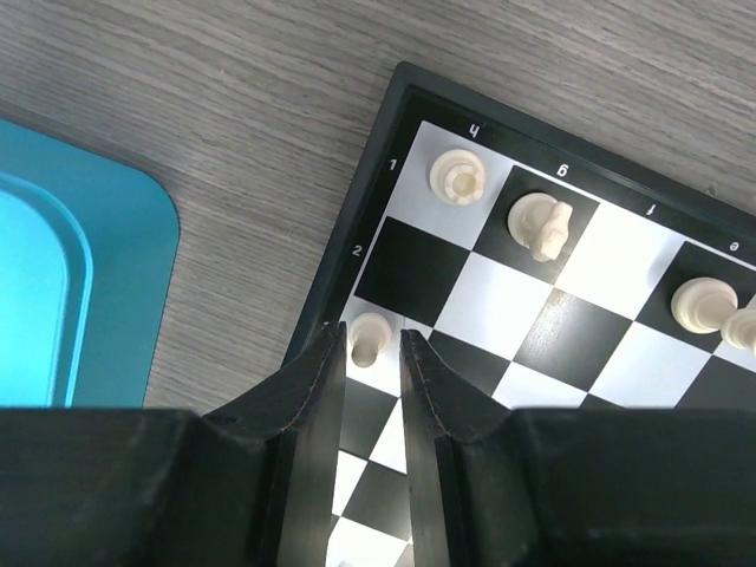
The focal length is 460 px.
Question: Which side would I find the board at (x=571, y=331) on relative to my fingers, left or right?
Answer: right

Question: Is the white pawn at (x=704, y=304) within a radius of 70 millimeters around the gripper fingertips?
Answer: nope

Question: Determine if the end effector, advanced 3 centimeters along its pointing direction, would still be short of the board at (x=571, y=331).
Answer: nope

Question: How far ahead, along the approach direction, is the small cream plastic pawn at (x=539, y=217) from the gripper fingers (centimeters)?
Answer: about 2.1 centimeters

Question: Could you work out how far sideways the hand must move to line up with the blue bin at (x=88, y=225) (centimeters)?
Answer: left: 8.1 centimeters

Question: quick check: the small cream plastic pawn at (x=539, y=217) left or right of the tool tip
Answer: right

